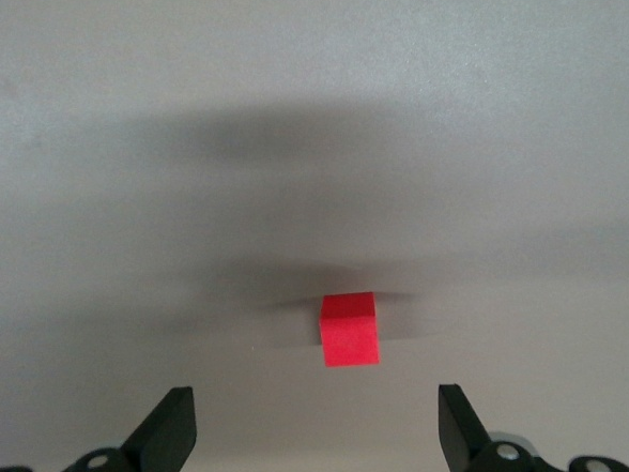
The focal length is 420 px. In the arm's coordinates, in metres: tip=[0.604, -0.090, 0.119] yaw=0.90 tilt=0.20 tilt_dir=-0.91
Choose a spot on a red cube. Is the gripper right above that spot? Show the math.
Red cube: at (348, 325)
Where the gripper would land: (335, 274)
Gap right in the image ≈ 0.009 m
Gap up in the image ≈ -0.021 m
Image right, in the arm's axes = (cos(yaw), sin(yaw)) = (cos(0.90), sin(0.90)) = (0.622, 0.783)
Image up, in the arm's axes = (-sin(yaw), cos(yaw)) = (-0.783, 0.622)
Move = gap right * image right + gap up * image up = 0.009 * (0.622, 0.783) + (-0.021) * (-0.783, 0.622) = (0.022, -0.006) m
New position = tip + move = (0.604, -0.090) + (0.022, -0.006) = (0.626, -0.096) m
Distance to move = sqrt(0.022^2 + (-0.006)^2) = 0.023 m
Lined up (within 0.02 m)? 0.023 >= 0.02, so no
